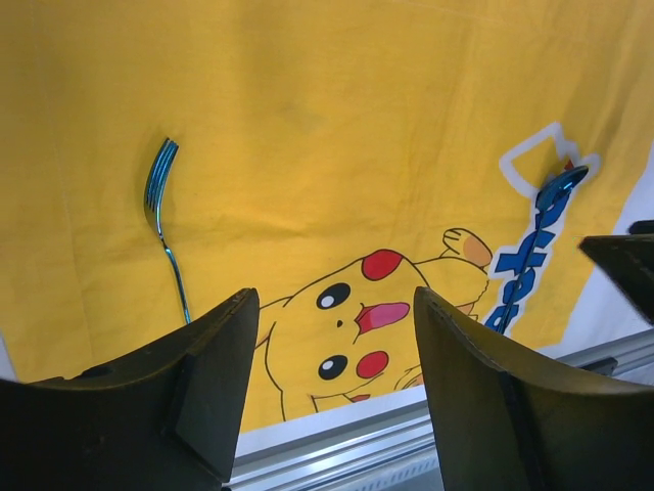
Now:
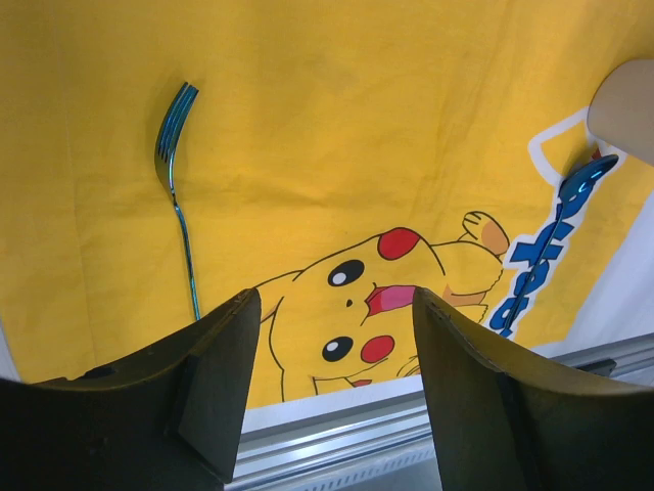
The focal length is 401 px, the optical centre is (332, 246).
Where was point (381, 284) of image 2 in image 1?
[369, 304]
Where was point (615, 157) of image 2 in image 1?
[586, 167]
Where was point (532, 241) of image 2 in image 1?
[515, 251]
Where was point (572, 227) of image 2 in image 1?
[553, 235]
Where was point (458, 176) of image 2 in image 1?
[433, 197]
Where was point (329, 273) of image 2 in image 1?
[317, 297]
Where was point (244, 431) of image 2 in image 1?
[249, 451]
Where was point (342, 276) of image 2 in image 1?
[330, 299]
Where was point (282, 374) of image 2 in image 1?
[281, 395]
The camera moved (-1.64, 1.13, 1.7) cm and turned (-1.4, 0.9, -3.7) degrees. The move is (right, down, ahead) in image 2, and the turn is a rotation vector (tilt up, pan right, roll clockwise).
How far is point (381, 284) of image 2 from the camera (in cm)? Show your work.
Same point in image 1: (369, 304)
Lens distortion: small
With the camera's turn undone = (369, 304) rotated by (1.4, -0.9, 3.7) degrees = (359, 296)
Disparity in x = 359 - 381 = -22 px
Pixels from centre = 359 - 332 = 27 px
Depth = (focal length × move right - pixels from centre × move ahead) / disparity = (401 × (-1.64) - 27 × 1.7) / (-22) = (-657.64 - 45.9) / (-22) = -703.54 / (-22) = 32.0 cm
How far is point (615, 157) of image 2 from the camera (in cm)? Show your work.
Same point in image 1: (586, 167)
Lens distortion: small
With the camera's turn undone = (586, 167) rotated by (1.4, -0.9, 3.7) degrees = (583, 174)
Disparity in x = 583 - 615 = -32 px
Pixels from centre = 583 - 332 = 251 px
Depth = (focal length × move right - pixels from centre × move ahead) / disparity = (401 × (-1.64) - 251 × 1.7) / (-32) = (-657.64 - 426.7) / (-32) = -1084.34 / (-32) = 33.9 cm
